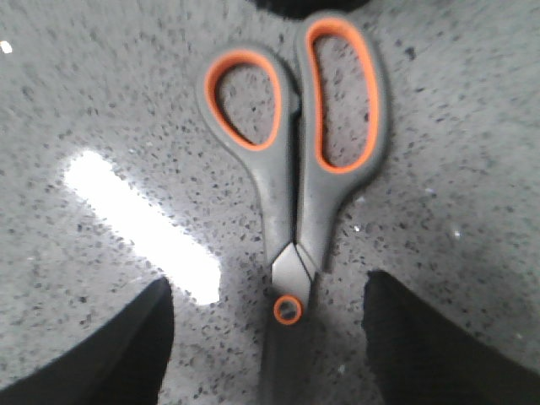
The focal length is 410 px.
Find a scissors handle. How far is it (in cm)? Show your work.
Location: (326, 183)
Edge pixels: (302, 145), (386, 144)
Size in the image = √((386 - 302)² + (145 - 144)²) = 84 px
Actual size ≈ 3.3 cm
Depth = focal length · actual size / size in the image = 410 · 3.3 / 84 = 16.1 cm
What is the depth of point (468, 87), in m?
0.174
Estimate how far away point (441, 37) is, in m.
0.178
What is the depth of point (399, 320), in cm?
9.0
